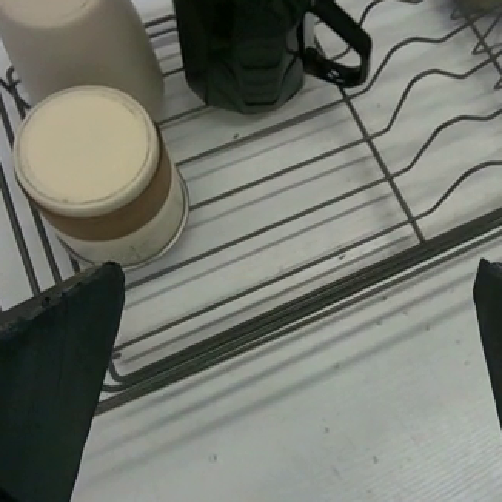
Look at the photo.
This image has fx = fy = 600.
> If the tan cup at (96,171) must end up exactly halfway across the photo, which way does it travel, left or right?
right
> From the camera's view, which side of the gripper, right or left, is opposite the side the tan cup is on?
right
